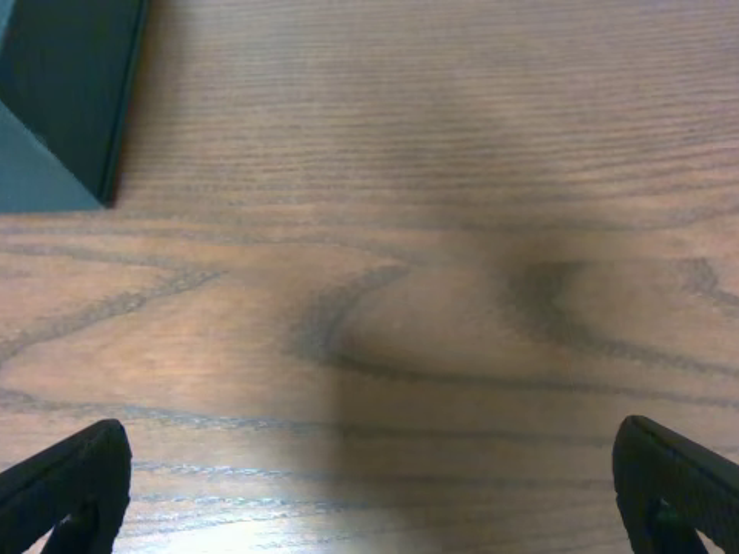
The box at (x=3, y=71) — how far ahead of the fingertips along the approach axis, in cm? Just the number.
10

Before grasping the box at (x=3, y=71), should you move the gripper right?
Nope

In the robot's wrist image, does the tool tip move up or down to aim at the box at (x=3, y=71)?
up

